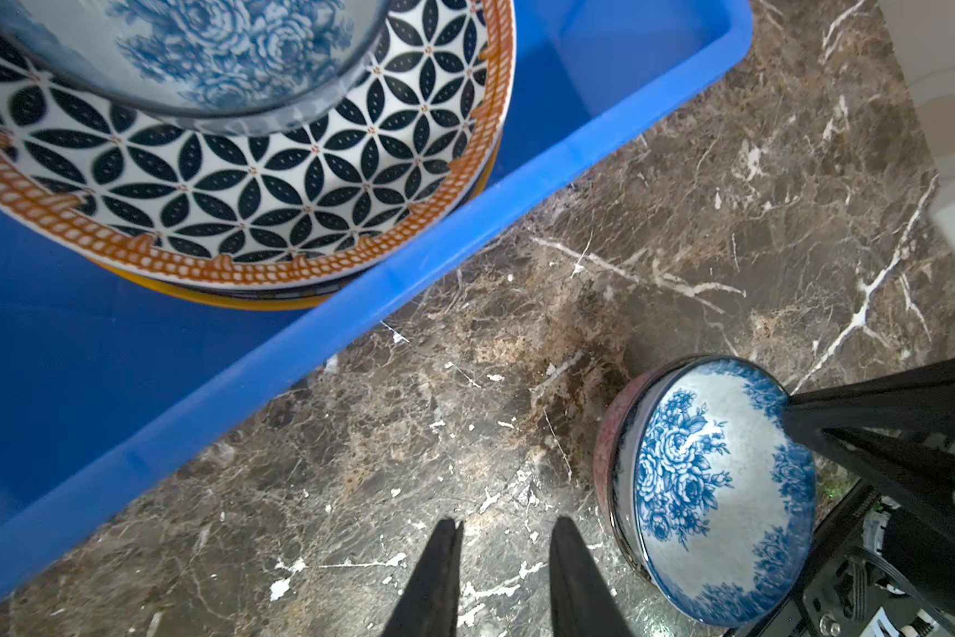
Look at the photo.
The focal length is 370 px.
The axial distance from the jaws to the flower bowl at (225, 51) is 11.5 centimeters.
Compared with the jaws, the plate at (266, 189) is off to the left.
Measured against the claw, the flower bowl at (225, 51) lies left.
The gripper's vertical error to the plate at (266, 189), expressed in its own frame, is 6.7 centimeters up.
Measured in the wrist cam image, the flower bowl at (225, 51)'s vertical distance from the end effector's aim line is 11.4 centimeters up.
